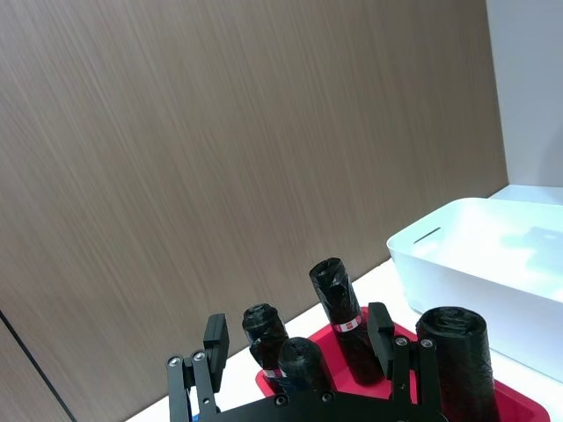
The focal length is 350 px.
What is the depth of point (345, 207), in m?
0.64
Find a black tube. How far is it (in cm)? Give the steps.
Position in the image: (329, 276)
Opposite edges: (322, 261), (374, 382)
Apparent size = √((374 - 322)² + (382 - 261)²) = 132 px
Physical size ≈ 16.2 cm
Distance from the camera = focal length · physical size / apparent size = 350 · 16.2 / 132 = 43.0 cm
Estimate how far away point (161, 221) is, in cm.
50.2
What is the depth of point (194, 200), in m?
0.52
